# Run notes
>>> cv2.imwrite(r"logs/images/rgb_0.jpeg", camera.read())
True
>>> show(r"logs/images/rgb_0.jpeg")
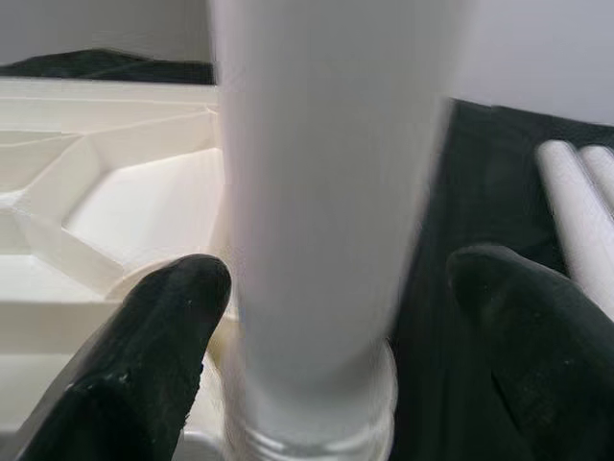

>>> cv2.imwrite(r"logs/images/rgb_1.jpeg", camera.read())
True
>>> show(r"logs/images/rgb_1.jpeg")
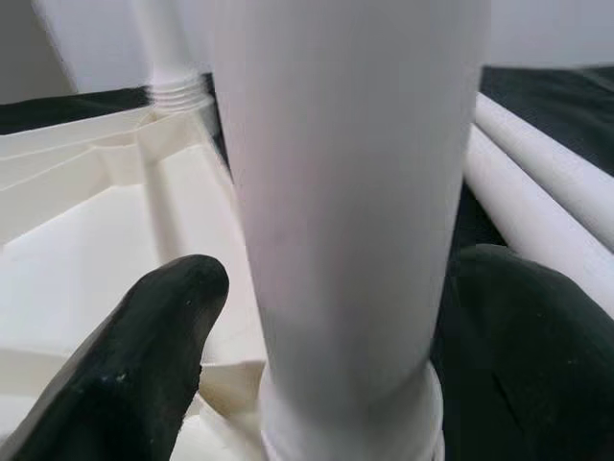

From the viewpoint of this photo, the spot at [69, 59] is 0.47 metres away.
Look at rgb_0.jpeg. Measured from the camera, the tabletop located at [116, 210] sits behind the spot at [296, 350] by 0.17 metres.
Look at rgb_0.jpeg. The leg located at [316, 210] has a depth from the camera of 0.06 metres.
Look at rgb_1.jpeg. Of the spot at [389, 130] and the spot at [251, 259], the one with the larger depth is the spot at [251, 259].
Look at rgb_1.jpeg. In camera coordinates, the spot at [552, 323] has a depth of 0.07 metres.
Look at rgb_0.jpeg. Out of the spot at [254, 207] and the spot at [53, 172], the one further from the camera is the spot at [53, 172].
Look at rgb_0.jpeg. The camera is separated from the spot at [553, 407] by 0.06 metres.
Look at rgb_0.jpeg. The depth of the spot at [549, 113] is 0.38 metres.
